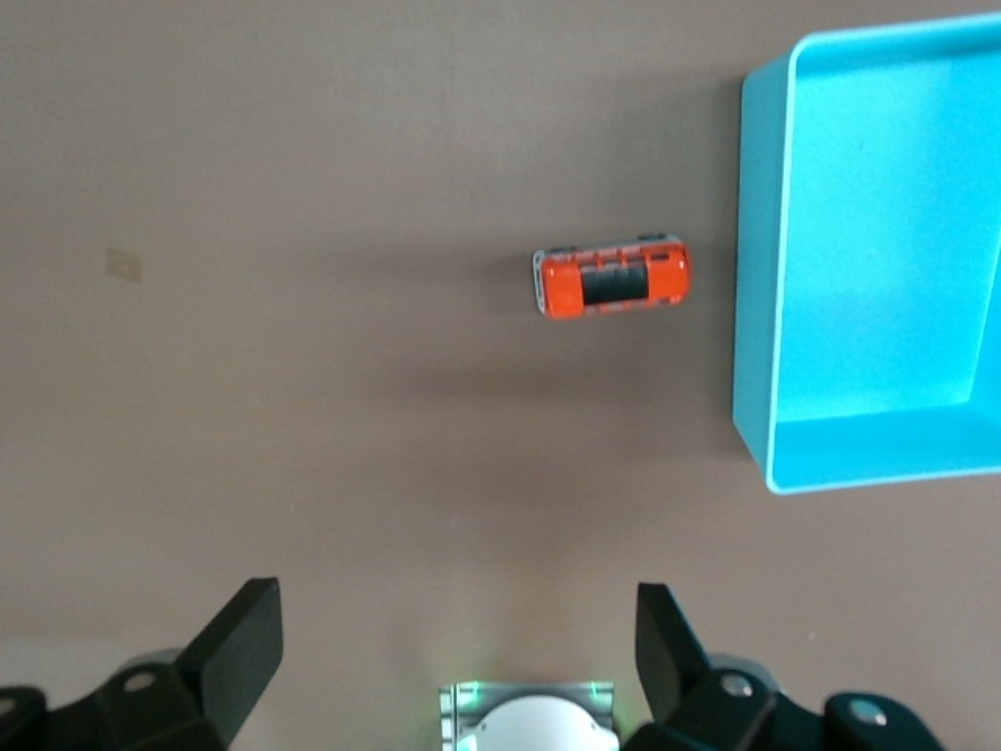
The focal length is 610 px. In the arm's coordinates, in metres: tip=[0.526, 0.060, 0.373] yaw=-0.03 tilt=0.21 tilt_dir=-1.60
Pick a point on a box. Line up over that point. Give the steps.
Box: at (754, 265)
Spot straight below the gripper: (486, 308)
Error right in the picture: about 0.197 m
Error up in the picture: about 0.043 m
Picture right, in the arm's axes = (cos(yaw), sin(yaw)) = (cos(-0.03), sin(-0.03)) = (1.000, -0.030)
Picture up, in the arm's axes = (-sin(yaw), cos(yaw)) = (0.030, 1.000)
Move = error right * picture right + error up * picture up = 0.197 * (1.000, -0.030) + 0.043 * (0.030, 1.000) = (0.198, 0.037) m
Goal = tip + move = (0.526, 0.060) + (0.198, 0.037) = (0.724, 0.097) m
Distance to move = sqrt(0.198^2 + 0.037^2) = 0.201 m
Lined up before moving (within 0.02 m)? 0.201 >= 0.02, so no
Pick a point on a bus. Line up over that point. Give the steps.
Bus: at (613, 277)
Spot straight below the gripper: (486, 308)
Error right in the picture: about 0.097 m
Error up in the picture: about 0.033 m
Picture right, in the arm's axes = (cos(yaw), sin(yaw)) = (cos(-0.03), sin(-0.03)) = (1.000, -0.030)
Picture up, in the arm's axes = (-sin(yaw), cos(yaw)) = (0.030, 1.000)
Move = error right * picture right + error up * picture up = 0.097 * (1.000, -0.030) + 0.033 * (0.030, 1.000) = (0.098, 0.030) m
Goal = tip + move = (0.526, 0.060) + (0.098, 0.030) = (0.624, 0.090) m
Distance to move = sqrt(0.098^2 + 0.030^2) = 0.102 m
Lined up before moving (within 0.02 m)? 0.102 >= 0.02, so no
